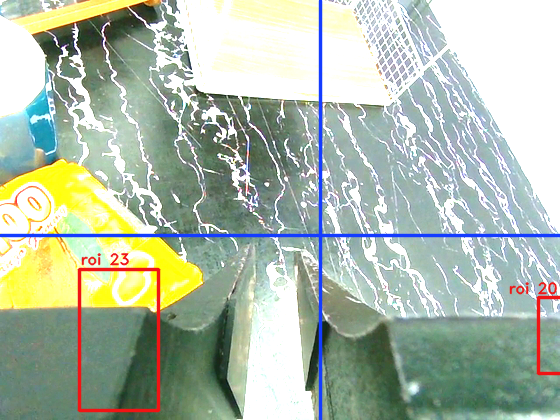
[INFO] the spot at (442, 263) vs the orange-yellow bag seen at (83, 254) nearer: orange-yellow bag seen at (83, 254)
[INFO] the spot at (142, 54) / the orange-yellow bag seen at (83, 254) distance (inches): 10.2
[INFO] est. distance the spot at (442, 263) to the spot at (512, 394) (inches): 18.6
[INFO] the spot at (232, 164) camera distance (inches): 14.8
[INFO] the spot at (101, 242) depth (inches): 8.8
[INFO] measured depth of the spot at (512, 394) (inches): 1.2
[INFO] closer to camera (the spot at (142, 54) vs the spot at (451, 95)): spot at (142, 54)
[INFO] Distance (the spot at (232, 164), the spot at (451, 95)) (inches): 18.8
